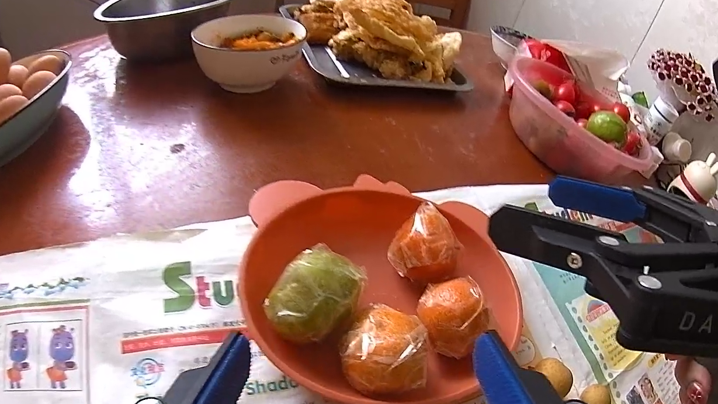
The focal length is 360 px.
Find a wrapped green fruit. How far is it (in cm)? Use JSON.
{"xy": [314, 296], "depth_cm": 15.7}
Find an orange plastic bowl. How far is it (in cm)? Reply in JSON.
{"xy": [379, 219], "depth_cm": 23.2}
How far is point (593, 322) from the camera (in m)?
0.236
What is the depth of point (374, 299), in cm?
20.6
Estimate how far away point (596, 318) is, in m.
0.238
